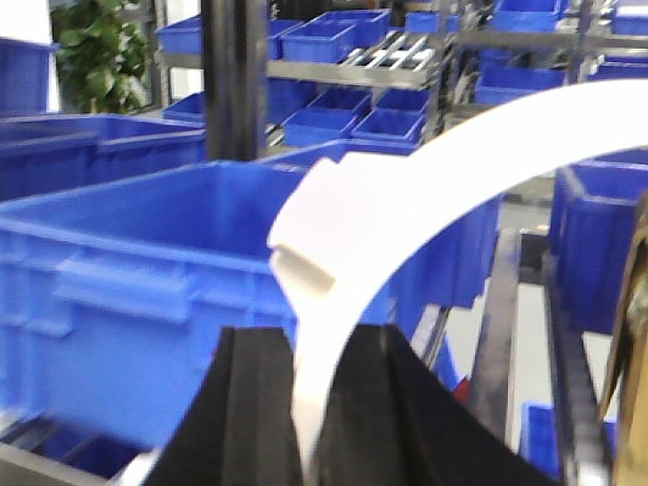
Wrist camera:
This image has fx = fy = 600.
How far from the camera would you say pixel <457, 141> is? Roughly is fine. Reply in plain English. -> Looking through the camera, pixel <457, 141> is about 4in away.
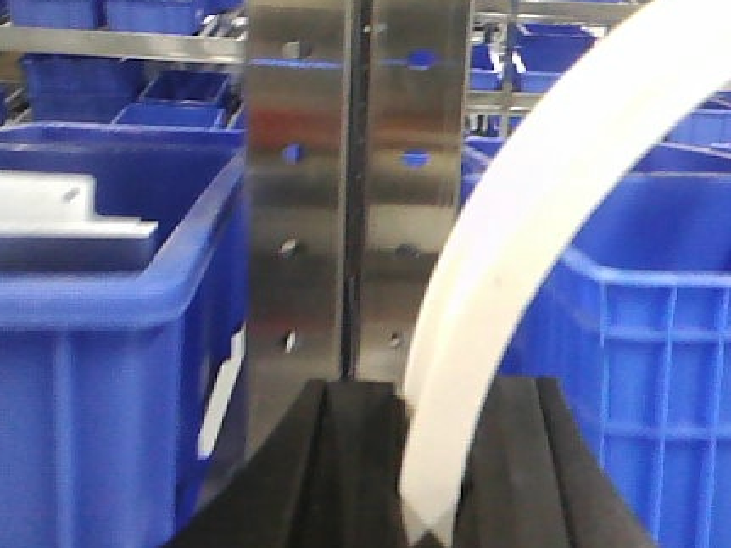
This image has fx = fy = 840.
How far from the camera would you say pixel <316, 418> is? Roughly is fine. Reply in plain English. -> Looking through the camera, pixel <316, 418> is about 4in away.
